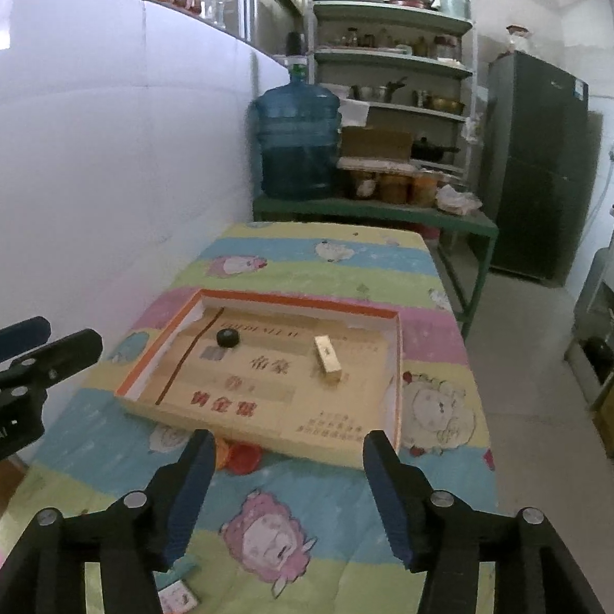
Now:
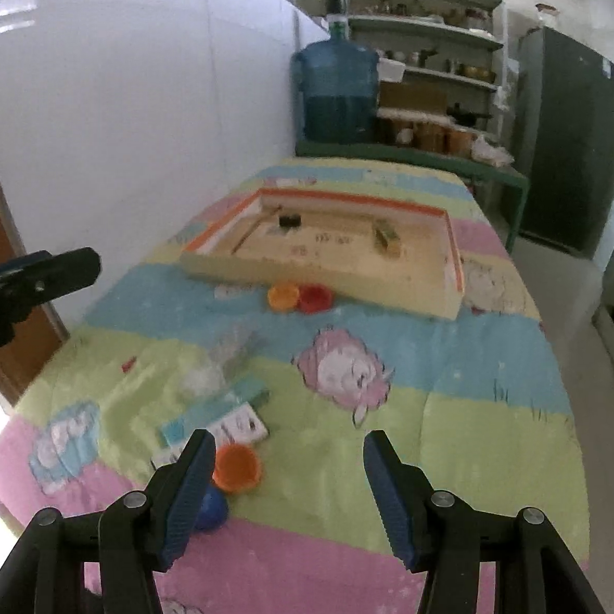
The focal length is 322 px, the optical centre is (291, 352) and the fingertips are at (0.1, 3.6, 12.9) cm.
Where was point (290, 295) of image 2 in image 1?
[219, 453]
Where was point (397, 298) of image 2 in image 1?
[326, 458]
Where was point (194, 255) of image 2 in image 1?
[125, 399]
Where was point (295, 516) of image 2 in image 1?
out of view
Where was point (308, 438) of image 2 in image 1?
[233, 608]
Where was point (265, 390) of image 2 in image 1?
[194, 565]
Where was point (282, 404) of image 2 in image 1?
[210, 574]
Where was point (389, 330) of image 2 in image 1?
[315, 493]
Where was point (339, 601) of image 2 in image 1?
out of view
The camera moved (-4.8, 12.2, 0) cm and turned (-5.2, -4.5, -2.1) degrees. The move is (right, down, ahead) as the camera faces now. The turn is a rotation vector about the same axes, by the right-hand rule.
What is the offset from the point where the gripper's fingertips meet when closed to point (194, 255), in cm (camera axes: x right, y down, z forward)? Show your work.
In image 1: (125, 399)
Lens distortion: too large to triangulate
Depth by eye ~ 32.8 cm
Right of the camera ~ -10.6 cm
Down from the camera ~ -10.5 cm
Offset = (right, down, depth) - fingertips = (-10.6, -10.5, 32.8) - (0.1, 3.6, 12.9) = (-10.7, -14.1, 19.9) cm
Between the fingers? no
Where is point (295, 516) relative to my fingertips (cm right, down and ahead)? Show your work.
In image 1: out of view, so can't triangulate
Depth by eye ~ 17.1 cm
Right of the camera ~ 0.2 cm
Down from the camera ~ 9.6 cm
Offset = (right, down, depth) - fingertips = (0.2, 9.6, 17.1) - (0.1, 3.6, 12.9) = (0.1, 6.0, 4.2) cm
Between the fingers? no
